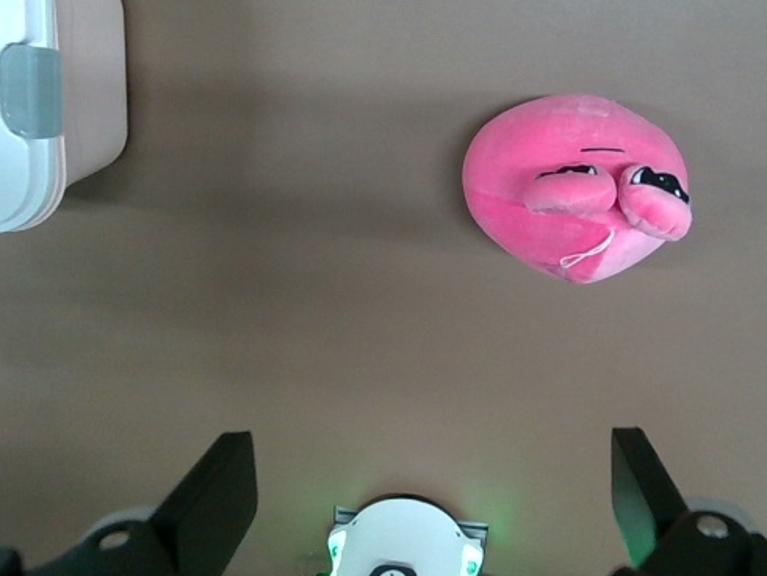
From the end effector fingertips to the lid @ 16,77 it is 43.3 cm.
From the end effector fingertips to the pink toy @ 575,182 it is 25.8 cm.
